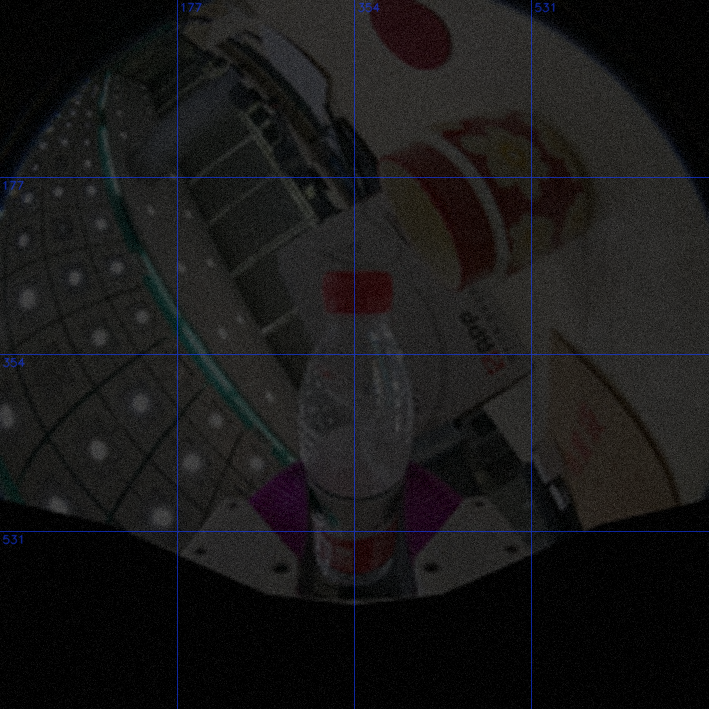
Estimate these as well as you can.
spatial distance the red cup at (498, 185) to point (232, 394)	381 centimetres
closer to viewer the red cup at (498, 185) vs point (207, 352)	the red cup at (498, 185)
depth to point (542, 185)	8 centimetres
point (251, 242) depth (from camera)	485 centimetres
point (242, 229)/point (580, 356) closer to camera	point (580, 356)
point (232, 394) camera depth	343 centimetres
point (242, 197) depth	463 centimetres
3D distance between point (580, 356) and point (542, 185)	16 centimetres
